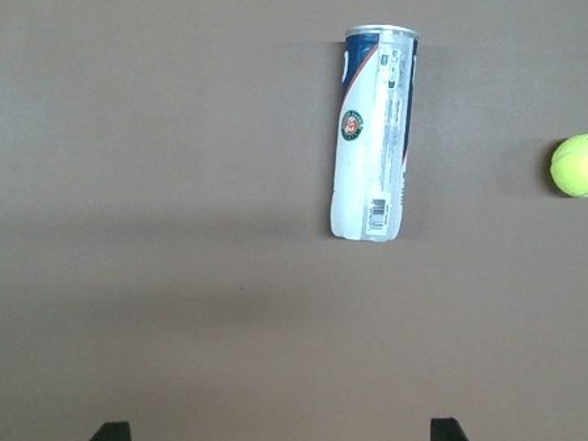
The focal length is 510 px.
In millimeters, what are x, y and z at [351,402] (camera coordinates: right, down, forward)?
(70, 221, 604)

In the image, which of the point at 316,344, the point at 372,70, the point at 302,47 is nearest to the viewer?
the point at 372,70

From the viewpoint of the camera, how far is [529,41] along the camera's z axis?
547mm

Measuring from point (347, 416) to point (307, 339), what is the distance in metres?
0.11

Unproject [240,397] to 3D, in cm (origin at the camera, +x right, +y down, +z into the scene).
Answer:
(-6.4, 21.5, 61.0)

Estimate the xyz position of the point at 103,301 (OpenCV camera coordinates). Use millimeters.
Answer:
(-225, 96, 605)

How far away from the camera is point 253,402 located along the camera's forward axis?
0.61 metres

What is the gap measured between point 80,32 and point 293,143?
0.858 ft

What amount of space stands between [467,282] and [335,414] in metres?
0.23

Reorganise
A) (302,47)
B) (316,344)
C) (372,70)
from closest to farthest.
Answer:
(372,70)
(302,47)
(316,344)

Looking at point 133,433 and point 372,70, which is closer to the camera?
point 372,70

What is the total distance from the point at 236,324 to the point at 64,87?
330 millimetres

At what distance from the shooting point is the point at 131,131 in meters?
0.58

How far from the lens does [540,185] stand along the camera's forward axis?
563mm

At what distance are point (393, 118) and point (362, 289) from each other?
203 millimetres

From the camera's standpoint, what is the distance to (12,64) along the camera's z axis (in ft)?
1.90

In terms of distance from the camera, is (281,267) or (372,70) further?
(281,267)

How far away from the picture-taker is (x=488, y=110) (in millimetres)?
558

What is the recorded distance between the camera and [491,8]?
546 millimetres

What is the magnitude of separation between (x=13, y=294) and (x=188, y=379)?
0.753ft

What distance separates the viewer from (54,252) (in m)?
0.60

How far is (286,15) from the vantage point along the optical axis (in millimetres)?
558
